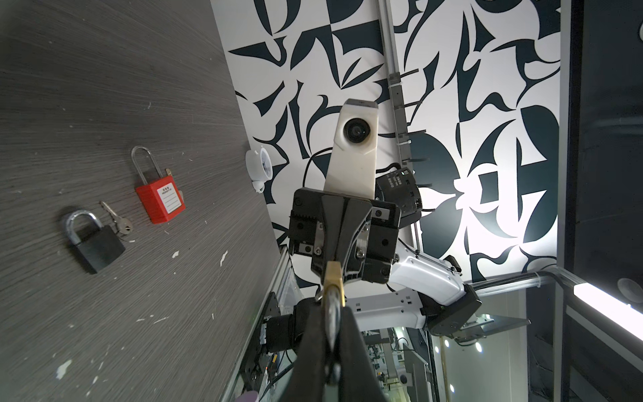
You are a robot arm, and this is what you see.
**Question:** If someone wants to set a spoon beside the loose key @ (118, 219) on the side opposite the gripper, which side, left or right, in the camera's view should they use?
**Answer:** left

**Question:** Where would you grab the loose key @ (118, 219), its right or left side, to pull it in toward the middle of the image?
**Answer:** right

